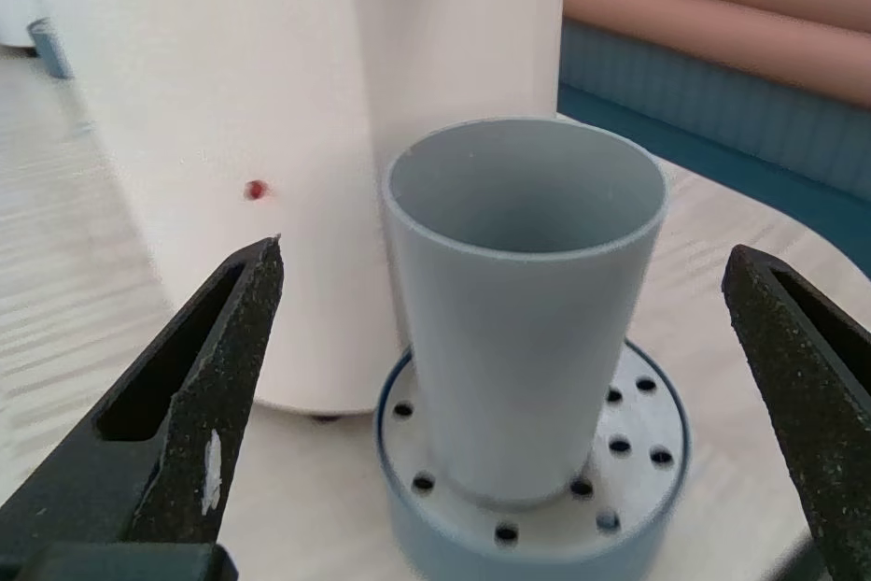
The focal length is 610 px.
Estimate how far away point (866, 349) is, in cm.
9.3
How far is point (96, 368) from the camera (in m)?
0.356
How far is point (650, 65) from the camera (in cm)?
121.1
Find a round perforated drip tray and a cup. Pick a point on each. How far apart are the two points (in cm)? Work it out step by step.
Round perforated drip tray: pixel (564, 548), depth ≈ 20.8 cm
Cup: pixel (523, 195), depth ≈ 21.7 cm
Gap in the image plane ≈ 12.4 cm
Depth gap = 21.7 − 20.8 = 0.9 cm
Total distance = √(gap in the image plane² + depth gap²) = √(12.4² + 0.9²) = 12.4 cm
